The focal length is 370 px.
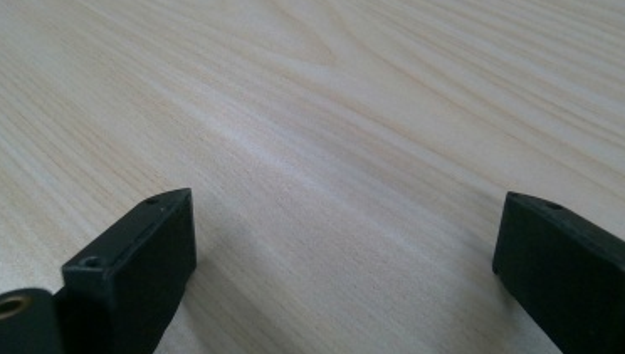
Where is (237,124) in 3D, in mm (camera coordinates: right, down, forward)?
(-26, -18, 126)

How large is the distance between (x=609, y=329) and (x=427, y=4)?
0.142 meters

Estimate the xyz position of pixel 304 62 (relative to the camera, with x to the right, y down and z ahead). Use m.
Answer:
(-0.003, -0.044, 0.141)

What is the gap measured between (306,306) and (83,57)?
0.421 feet

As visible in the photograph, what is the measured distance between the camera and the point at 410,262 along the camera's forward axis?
0.340ft

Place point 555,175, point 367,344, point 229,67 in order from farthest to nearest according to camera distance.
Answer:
point 229,67 → point 555,175 → point 367,344

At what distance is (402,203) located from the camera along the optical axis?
4.43 inches

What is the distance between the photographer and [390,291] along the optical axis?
0.100 meters

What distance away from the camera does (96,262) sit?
57mm

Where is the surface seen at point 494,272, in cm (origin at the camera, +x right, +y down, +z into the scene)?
(5.1, 2.7, 10.1)

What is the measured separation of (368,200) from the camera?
113mm

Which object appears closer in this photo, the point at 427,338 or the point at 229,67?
the point at 427,338

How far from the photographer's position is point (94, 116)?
128mm

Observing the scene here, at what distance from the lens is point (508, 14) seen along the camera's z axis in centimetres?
15.5

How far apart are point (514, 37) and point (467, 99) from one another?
4.2cm

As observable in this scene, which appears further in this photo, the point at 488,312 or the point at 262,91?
the point at 262,91

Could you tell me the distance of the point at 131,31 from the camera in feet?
0.490

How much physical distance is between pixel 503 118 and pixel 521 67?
0.028 m

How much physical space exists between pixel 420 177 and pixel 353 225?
2.8 cm

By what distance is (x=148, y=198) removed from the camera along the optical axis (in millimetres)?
81

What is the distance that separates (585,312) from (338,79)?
103mm

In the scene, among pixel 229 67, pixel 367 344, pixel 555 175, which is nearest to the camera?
pixel 367 344

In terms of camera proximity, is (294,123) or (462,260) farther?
(294,123)
